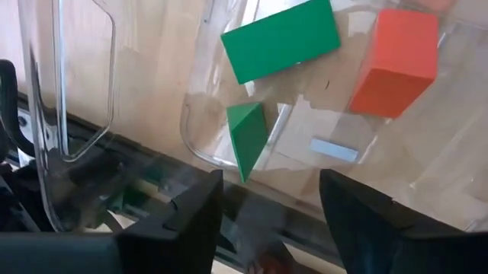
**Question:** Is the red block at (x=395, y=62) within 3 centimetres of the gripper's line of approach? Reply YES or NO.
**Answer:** NO.

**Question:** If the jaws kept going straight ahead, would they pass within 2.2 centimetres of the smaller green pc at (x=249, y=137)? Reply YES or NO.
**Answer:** YES.

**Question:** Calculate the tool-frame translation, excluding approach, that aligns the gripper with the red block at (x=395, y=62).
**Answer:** 6.4 centimetres to the right; 5.0 centimetres up.

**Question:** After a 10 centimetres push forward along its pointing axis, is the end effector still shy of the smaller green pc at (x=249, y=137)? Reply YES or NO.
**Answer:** NO.

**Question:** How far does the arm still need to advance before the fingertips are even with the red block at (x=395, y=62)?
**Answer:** 3.2 centimetres.

